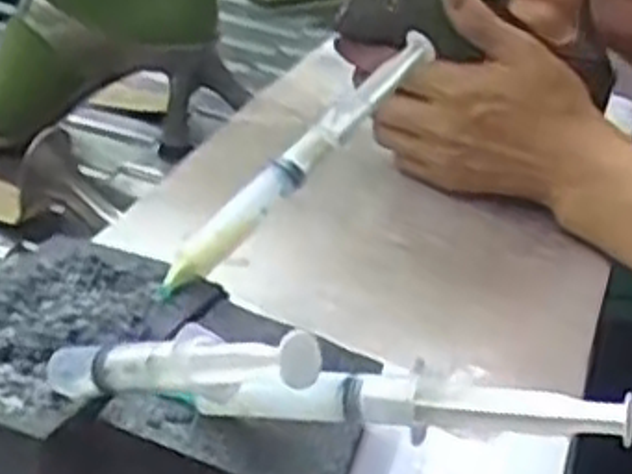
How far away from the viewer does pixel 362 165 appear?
695 millimetres

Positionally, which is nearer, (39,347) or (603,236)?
(39,347)

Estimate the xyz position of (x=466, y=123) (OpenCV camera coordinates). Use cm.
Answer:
(8.4, -6.3, 60.7)

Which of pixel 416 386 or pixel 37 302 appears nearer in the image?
pixel 416 386

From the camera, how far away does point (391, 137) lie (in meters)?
0.661

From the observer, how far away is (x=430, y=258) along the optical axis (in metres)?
0.589

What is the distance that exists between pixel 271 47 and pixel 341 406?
0.705 metres

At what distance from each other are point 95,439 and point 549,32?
0.394 metres

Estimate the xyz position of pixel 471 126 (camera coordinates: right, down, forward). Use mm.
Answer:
(88, -63, 619)

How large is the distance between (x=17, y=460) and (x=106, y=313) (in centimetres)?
8.4

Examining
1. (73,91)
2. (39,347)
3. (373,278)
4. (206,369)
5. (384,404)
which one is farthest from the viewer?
(73,91)

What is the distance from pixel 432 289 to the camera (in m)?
0.567

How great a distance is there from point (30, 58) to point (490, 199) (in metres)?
0.316

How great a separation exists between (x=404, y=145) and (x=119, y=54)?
21.0 centimetres

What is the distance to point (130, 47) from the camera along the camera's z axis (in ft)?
2.388

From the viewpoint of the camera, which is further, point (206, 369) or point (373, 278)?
point (373, 278)

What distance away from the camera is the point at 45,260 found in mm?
453

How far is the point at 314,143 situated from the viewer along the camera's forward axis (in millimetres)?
468

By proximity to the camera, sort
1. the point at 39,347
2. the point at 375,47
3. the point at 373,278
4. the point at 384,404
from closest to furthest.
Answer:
1. the point at 384,404
2. the point at 39,347
3. the point at 373,278
4. the point at 375,47

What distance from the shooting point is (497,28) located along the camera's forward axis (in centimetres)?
62.2

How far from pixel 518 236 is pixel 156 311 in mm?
266

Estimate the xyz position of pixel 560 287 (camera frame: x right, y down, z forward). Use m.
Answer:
(0.132, 0.027, 0.582)

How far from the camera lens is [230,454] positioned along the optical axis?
365 millimetres
